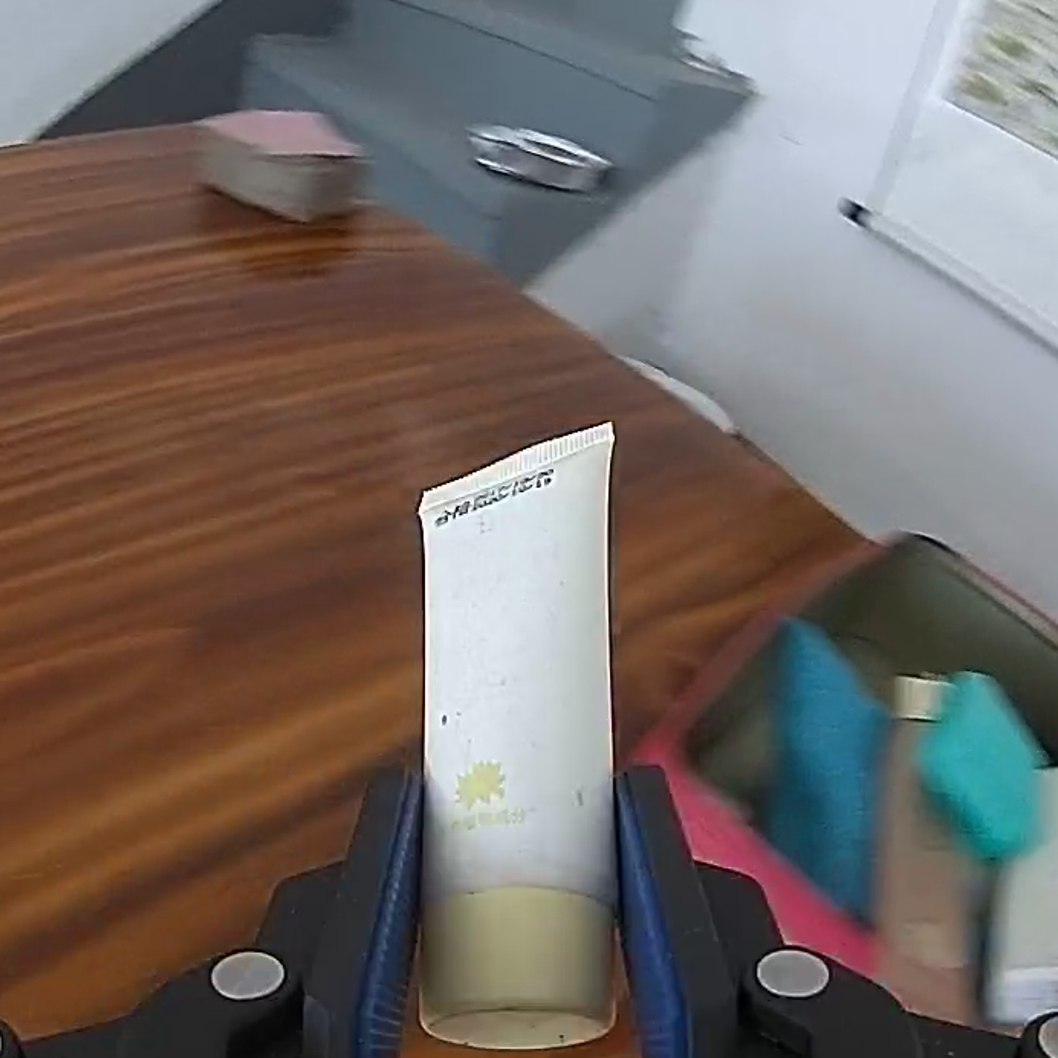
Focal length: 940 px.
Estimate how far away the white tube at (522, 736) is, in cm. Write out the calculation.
Physical span ≈ 2.5 cm
Edges: (423, 736), (614, 737)
Span in pixels = √((614 − 423)² + (737 − 736)²) = 191 px
Depth = focal length × physical span ÷ span in pixels = 940 × 2.5 ÷ 191 = 12.3 cm
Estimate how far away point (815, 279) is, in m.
1.319
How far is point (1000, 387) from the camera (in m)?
1.123
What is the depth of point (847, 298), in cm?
128.3
